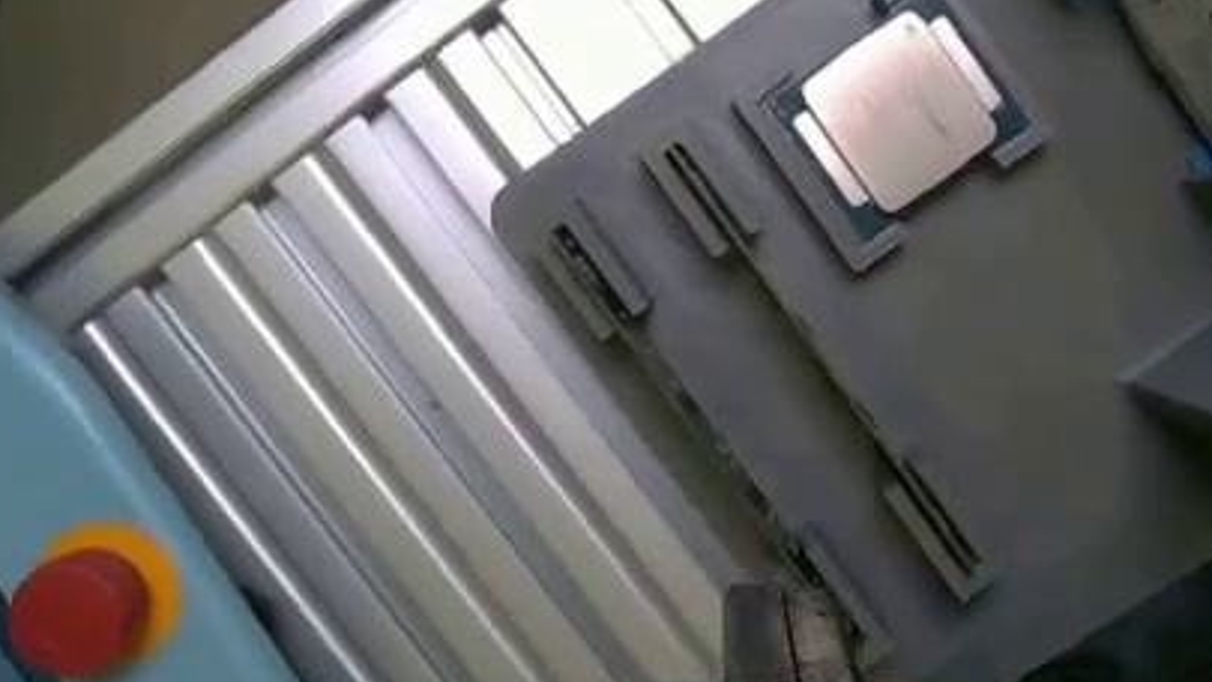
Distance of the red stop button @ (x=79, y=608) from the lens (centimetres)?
27.7 centimeters

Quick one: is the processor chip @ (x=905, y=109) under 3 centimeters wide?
no

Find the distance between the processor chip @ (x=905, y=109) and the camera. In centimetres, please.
30.9 centimeters

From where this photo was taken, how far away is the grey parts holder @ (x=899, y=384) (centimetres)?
32.7 centimeters

